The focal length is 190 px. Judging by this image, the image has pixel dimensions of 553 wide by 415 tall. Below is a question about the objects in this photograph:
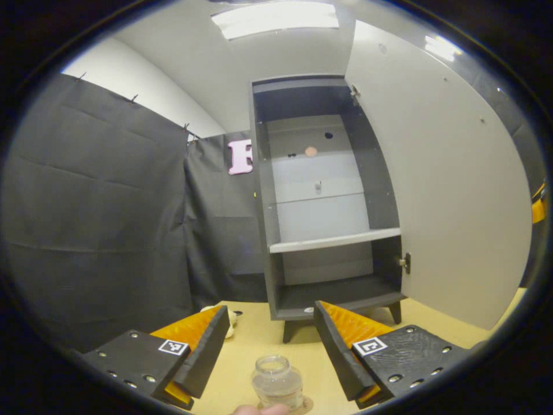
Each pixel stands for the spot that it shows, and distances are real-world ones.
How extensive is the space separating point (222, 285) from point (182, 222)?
0.563 m

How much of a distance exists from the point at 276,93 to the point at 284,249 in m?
0.660

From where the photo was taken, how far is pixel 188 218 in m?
1.215

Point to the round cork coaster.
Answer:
(306,406)

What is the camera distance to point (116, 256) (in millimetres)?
664

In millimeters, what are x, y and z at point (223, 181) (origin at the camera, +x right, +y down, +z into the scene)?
(-388, -218, 1296)

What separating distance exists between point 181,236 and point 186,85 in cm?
252.5

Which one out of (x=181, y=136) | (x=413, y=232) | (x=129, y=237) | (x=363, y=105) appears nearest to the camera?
(x=413, y=232)

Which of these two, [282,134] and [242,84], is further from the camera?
[242,84]

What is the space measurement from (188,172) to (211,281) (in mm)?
958

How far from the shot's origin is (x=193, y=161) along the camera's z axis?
4.477ft

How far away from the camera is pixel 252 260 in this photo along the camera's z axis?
1107 millimetres

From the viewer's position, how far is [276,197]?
0.801m

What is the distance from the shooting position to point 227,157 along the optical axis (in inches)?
54.26

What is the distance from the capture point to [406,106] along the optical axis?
28.5cm

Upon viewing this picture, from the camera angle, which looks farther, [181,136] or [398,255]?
[181,136]

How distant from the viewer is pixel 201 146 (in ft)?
4.703

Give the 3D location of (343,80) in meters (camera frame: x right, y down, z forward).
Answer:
(0.285, -0.604, 0.562)
